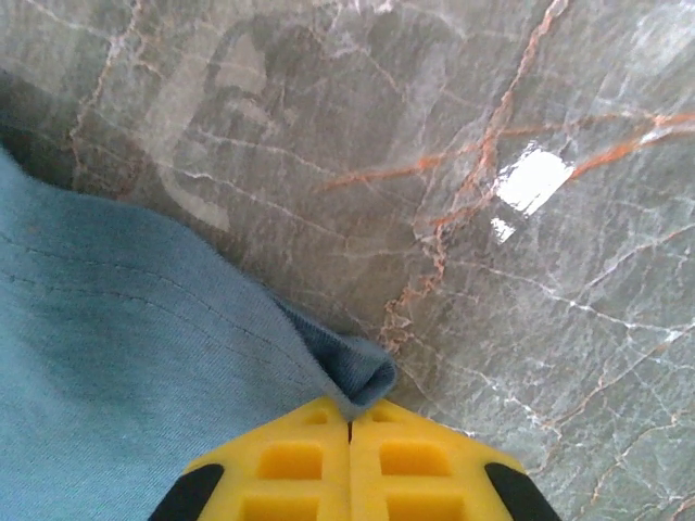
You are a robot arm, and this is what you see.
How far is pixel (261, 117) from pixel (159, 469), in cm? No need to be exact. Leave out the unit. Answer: 8
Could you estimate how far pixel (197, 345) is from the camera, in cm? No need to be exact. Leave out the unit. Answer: 9
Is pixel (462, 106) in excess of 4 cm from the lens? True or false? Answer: True
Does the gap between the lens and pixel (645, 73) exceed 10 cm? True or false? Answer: False
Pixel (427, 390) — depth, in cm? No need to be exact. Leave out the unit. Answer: 9
